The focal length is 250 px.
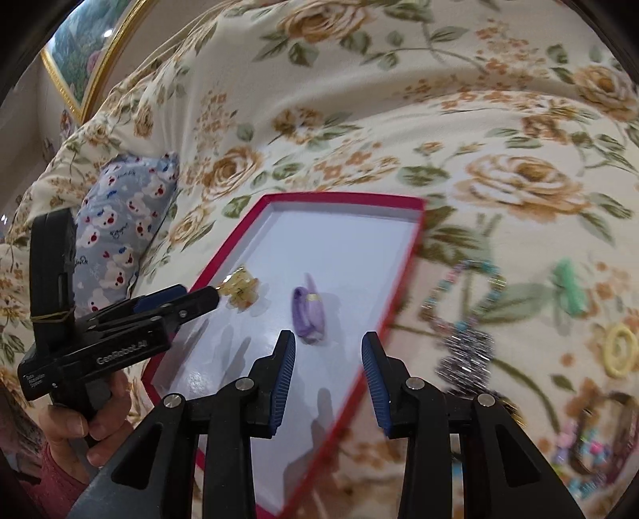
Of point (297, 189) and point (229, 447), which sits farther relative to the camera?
point (297, 189)

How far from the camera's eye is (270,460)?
0.470ft

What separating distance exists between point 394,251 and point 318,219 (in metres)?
0.104

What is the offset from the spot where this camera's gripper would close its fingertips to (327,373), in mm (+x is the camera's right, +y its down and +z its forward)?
(1, 38, 45)

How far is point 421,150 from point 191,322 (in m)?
0.366

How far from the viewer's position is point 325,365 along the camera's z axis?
0.178 m

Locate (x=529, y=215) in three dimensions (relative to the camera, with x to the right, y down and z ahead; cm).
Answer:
(18.9, -5.4, 16.2)

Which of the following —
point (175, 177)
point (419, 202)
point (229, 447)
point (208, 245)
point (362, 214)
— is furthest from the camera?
point (175, 177)

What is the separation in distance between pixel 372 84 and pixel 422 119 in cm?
11.8

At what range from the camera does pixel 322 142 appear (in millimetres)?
406

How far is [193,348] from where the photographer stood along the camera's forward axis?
0.238 meters

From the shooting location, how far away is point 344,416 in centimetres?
13.5

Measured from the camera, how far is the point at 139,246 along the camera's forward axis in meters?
0.525

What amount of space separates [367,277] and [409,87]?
36.8 centimetres

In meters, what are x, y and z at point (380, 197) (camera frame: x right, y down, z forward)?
(0.055, -0.074, 0.229)

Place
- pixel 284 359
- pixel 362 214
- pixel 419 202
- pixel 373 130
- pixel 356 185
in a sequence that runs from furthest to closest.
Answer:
pixel 373 130 > pixel 356 185 > pixel 362 214 > pixel 419 202 > pixel 284 359

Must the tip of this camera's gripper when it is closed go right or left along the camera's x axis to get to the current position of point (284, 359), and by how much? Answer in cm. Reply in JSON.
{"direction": "left", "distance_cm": 1.8}

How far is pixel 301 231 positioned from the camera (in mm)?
278

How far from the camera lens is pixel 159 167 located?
1.819 feet

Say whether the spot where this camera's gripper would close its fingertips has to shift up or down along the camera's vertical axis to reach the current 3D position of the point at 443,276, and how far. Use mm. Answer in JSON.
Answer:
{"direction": "up", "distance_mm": 34}

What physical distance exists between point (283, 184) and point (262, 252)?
162mm

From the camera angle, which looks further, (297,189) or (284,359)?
(297,189)

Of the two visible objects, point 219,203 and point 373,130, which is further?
point 219,203

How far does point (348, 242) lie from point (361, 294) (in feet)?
0.203

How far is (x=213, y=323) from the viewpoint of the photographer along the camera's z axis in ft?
0.815

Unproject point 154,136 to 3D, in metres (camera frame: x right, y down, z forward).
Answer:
(-0.531, -0.429, 0.540)

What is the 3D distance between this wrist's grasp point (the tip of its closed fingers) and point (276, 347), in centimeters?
3.2
